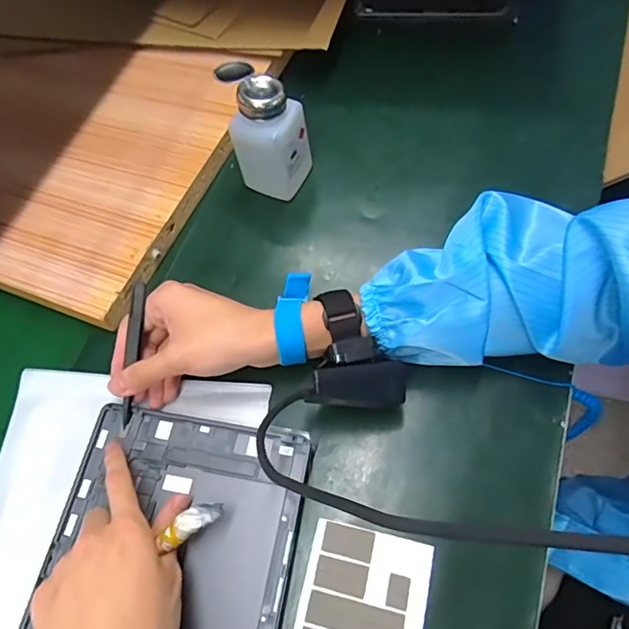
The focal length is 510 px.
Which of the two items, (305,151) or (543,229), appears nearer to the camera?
(543,229)

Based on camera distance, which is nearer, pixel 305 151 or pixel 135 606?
pixel 135 606

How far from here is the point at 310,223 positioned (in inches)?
18.94

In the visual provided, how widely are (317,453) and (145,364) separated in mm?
142

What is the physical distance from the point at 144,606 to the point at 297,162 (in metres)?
0.366

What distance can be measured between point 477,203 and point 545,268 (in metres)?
0.066

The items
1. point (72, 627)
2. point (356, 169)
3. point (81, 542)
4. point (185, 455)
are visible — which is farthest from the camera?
point (356, 169)

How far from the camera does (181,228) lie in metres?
0.488

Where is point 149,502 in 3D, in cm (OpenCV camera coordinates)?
(-11.8, 13.5, 36.8)

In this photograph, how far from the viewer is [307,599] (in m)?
0.343

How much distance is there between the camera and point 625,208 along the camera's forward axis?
0.325 meters

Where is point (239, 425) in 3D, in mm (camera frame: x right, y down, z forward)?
(-57, 84, 387)

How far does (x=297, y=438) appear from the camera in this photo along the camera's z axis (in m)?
0.374

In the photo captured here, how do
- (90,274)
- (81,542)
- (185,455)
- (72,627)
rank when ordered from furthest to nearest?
1. (90,274)
2. (185,455)
3. (81,542)
4. (72,627)

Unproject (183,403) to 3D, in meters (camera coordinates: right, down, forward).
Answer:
(-0.103, 0.070, 0.404)

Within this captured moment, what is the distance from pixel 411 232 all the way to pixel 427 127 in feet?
0.391

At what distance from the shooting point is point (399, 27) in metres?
0.575

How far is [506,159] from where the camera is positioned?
19.55 inches

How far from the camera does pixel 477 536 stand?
352 mm

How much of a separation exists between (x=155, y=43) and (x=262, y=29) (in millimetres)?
130

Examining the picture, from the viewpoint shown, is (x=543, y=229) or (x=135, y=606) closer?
(x=135, y=606)

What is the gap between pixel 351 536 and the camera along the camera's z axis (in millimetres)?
358

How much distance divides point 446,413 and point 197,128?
365mm
